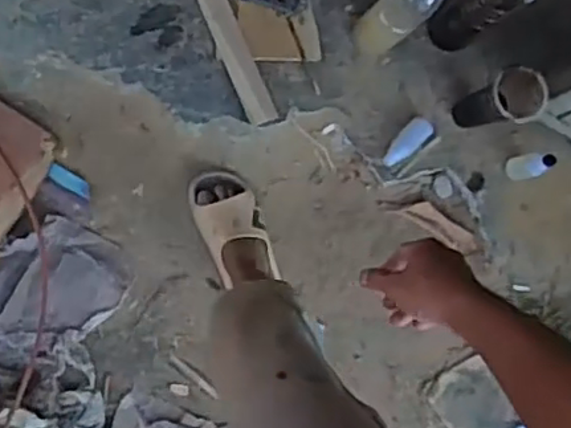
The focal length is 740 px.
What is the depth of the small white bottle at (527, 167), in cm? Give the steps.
Endpoints: (505, 172), (557, 159)
Physical size ≈ 9.6 cm
Size in the image = √((557 - 505)² + (172 - 159)²) = 54 px
Depth = focal length × physical size / size in the image = 740 × 9.6 / 54 = 131.6 cm
